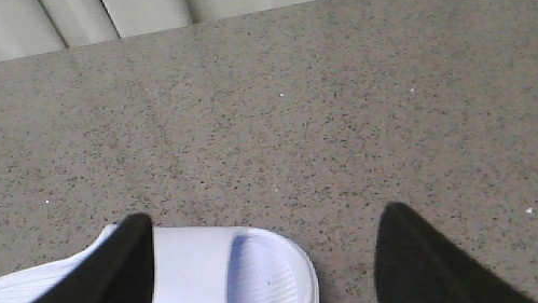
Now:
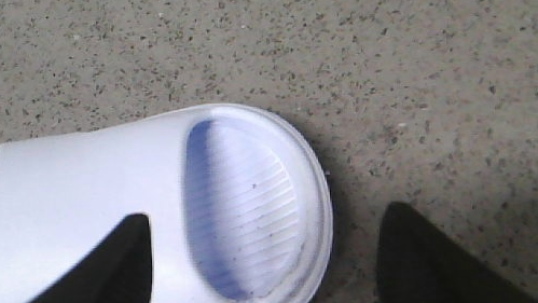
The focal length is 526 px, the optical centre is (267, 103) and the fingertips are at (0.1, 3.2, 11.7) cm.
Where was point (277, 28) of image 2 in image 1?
[297, 190]
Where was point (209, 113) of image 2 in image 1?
[247, 231]
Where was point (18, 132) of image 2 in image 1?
[97, 231]
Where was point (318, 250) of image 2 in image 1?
out of view
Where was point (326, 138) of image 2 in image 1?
[319, 265]
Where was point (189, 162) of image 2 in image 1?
[231, 257]
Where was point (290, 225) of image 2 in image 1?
out of view
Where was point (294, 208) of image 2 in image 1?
[294, 296]
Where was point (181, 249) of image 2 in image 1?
out of view
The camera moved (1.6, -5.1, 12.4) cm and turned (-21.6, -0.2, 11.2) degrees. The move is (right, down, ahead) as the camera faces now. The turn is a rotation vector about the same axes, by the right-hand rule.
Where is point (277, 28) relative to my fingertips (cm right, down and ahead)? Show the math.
In image 1: (297, 190)
Lens distortion: small
Corrected for the turn = (297, 190) rotated by (21.6, 0.2, -11.2) degrees = (296, -17)
Shift in y = -17 − 28 = -45 px
Pixels from centre = -17 − 103 = -120 px
Depth = (focal length × move down − pixels from centre × move ahead) / shift = (526 × (-5.1) − (-120) × 12.4) / (-45) = (-2682.6 − (-1488)) / (-45) = -1194.6 / (-45) = 26.5 cm
Right of the camera = (x − centre x) × depth / focal length = (277 − 267) × 26.5 / 526 = 0.5 cm
Down from the camera = (y − centre y) × depth / focal length = (28 − 103) × 26.5 / 526 = -3.8 cm
From the fingertips = (right, down, depth) − fingertips = (0.5, -3.8, 26.5) − (0.1, 3.2, 11.7) = (0.4, -7.0, 14.8) cm
Would the fingertips close on that exact spot? no
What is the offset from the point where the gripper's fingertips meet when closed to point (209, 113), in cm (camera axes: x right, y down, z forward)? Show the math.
In image 1: (247, 231)
Lens distortion: small
Corrected for the turn = (247, 231) rotated by (21.6, 0.2, -11.2) degrees = (255, 32)
Shift in y = 32 − 113 = -81 px
Pixels from centre = 32 − 103 = -71 px
Depth = (focal length × move down − pixels from centre × move ahead) / shift = (526 × (-5.1) − (-71) × 12.4) / (-81) = (-2682.6 − (-880.4)) / (-81) = -1802.2 / (-81) = 22.2 cm
Right of the camera = (x − centre x) × depth / focal length = (209 − 267) × 22.2 / 526 = -2.4 cm
Down from the camera = (y − centre y) × depth / focal length = (113 − 103) × 22.2 / 526 = 0.4 cm
From the fingertips = (right, down, depth) − fingertips = (-2.4, 0.4, 22.2) − (0.1, 3.2, 11.7) = (-2.5, -2.8, 10.5) cm
Would the fingertips close on that exact spot? no
